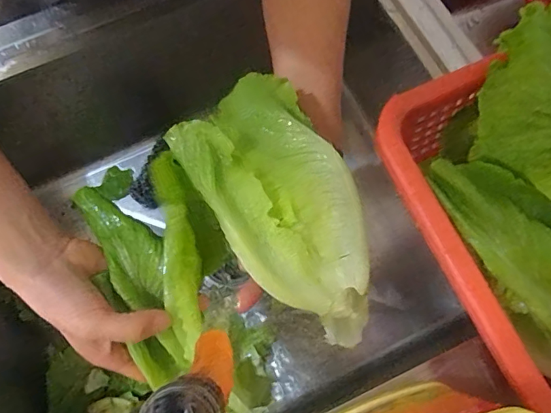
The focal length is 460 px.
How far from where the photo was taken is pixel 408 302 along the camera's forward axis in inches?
22.65

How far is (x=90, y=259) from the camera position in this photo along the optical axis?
0.353 metres

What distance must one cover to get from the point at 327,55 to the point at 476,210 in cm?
17.9

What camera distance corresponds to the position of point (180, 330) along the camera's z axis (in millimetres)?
342

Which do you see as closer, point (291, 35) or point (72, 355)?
point (291, 35)

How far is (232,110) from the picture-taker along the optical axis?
0.355 metres

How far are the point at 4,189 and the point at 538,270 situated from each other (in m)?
0.369

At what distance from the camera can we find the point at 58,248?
34.0 centimetres

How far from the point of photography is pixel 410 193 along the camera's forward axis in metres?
0.311

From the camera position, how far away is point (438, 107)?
349 millimetres

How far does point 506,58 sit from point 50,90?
0.451m

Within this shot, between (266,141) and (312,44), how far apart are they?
0.099 m

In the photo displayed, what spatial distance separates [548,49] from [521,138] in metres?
0.058

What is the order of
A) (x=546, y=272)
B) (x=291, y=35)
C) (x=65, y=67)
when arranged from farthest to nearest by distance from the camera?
(x=65, y=67)
(x=291, y=35)
(x=546, y=272)

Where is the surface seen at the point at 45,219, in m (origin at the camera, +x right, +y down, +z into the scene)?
(-0.173, 0.010, 0.348)

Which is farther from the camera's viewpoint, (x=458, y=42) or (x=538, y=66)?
(x=458, y=42)

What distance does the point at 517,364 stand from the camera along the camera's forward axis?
268 millimetres

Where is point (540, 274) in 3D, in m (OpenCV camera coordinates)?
(0.163, 0.042, 0.280)

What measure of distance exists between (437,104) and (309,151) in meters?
0.105

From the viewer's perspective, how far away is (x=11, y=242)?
0.326 meters

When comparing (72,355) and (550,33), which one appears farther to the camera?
(72,355)

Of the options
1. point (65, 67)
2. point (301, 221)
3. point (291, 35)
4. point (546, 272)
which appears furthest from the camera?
point (65, 67)

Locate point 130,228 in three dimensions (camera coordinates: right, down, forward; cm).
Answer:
(-11.3, 1.7, 36.1)
